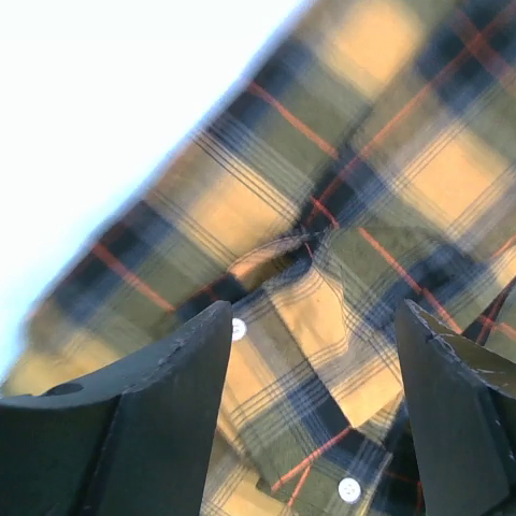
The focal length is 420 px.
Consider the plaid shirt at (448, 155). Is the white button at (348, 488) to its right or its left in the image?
Left
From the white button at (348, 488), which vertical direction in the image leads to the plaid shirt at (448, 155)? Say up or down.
Up
